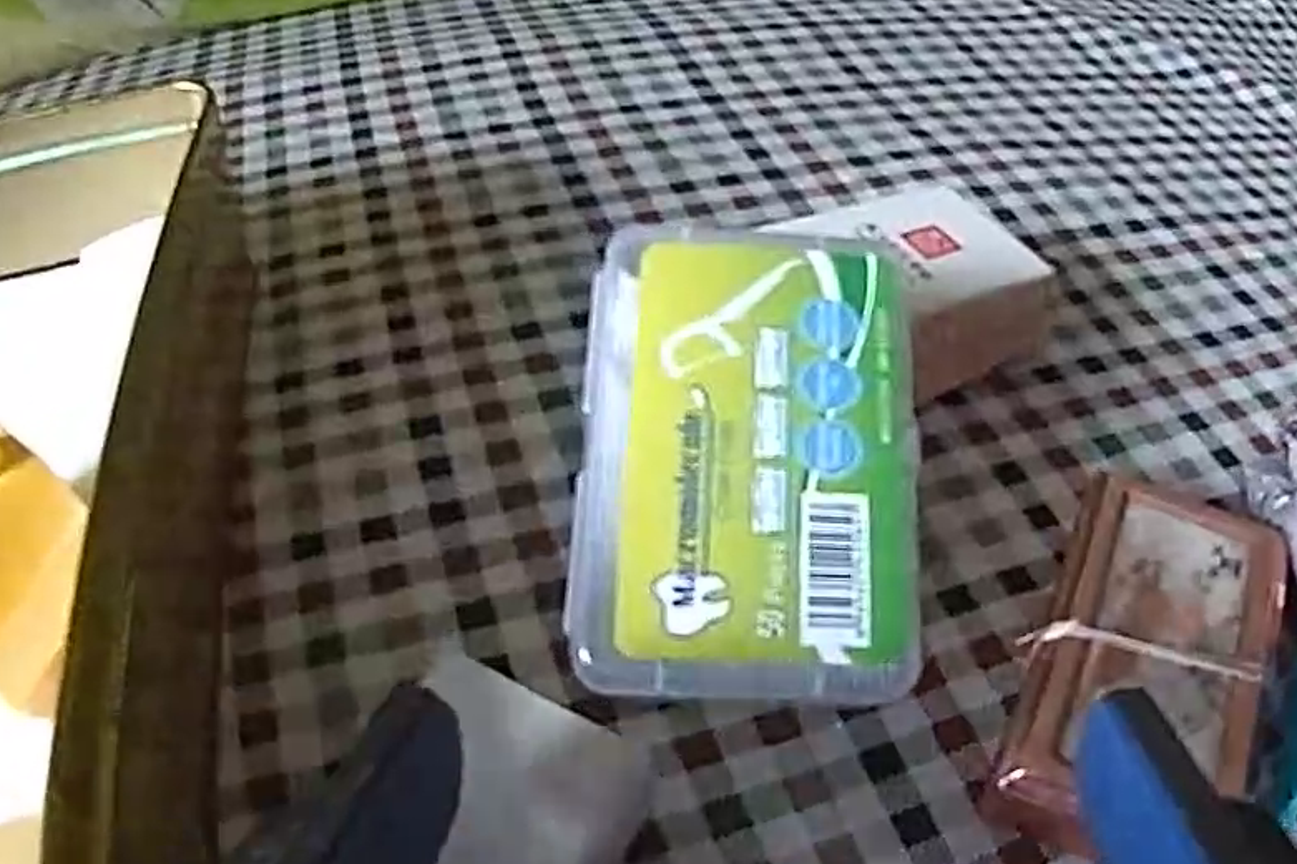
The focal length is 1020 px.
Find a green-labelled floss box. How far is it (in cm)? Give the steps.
Pixel: (743, 514)
Opposite edges: (584, 459), (916, 473)
Size in pixels = √((916 − 584)² + (473 − 459)²) = 332 px
Physical size ≈ 5.1 cm
Depth = focal length × physical size ÷ size in pixels = 1020 × 5.1 ÷ 332 = 15.7 cm
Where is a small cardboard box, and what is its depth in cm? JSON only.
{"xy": [982, 289], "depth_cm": 20.8}
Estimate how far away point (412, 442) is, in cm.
19.8
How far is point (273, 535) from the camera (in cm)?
17.7
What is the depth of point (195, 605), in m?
0.15
